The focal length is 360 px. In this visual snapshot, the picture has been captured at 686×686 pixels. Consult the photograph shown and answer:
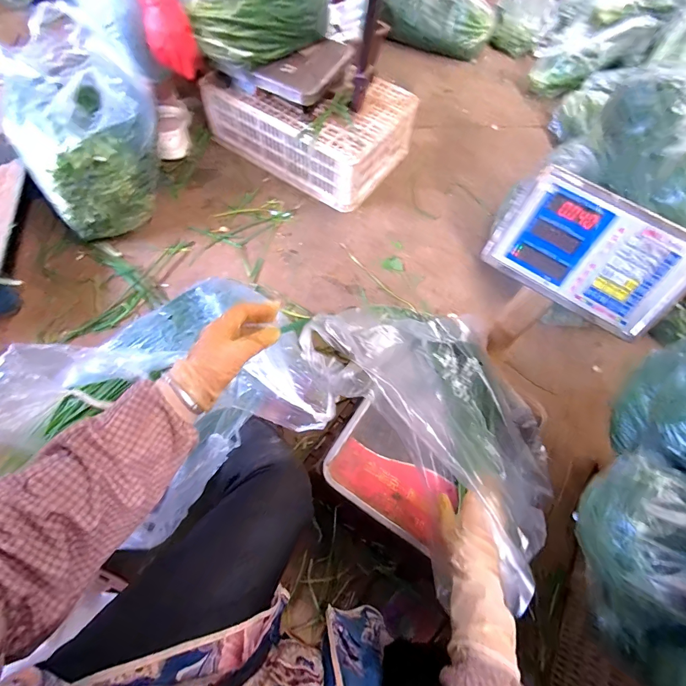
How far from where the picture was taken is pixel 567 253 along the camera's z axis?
50.7 cm

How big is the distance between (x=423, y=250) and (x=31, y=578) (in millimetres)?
1154

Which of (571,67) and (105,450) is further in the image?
(571,67)

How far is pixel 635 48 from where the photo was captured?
4.346 feet

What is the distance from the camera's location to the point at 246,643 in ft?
1.282

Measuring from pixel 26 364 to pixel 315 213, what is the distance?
0.814 meters

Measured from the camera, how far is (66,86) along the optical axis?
856 mm

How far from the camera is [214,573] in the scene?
40.8 cm

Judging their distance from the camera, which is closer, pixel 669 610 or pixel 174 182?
pixel 669 610

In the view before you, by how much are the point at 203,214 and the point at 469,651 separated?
113.7cm

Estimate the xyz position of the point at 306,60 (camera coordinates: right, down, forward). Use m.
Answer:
(-0.106, -0.821, 1.061)

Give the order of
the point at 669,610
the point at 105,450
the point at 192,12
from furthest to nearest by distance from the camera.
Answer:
the point at 192,12 > the point at 669,610 > the point at 105,450

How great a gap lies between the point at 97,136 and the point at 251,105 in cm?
45.3

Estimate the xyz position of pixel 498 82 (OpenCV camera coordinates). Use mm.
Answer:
(635, -1065, 1491)

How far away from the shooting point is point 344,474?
59.5 centimetres

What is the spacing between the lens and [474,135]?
1.359 metres

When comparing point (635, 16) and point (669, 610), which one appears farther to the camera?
point (635, 16)

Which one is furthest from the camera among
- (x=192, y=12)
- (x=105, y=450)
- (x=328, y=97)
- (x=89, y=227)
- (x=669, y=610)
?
(x=328, y=97)

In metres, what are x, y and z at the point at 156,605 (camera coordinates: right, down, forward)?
(-0.201, 0.284, 0.395)

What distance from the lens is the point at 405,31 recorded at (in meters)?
1.494

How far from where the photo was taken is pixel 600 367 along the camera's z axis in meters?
0.971

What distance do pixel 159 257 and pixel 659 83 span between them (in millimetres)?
1217

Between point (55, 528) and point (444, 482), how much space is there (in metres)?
0.488
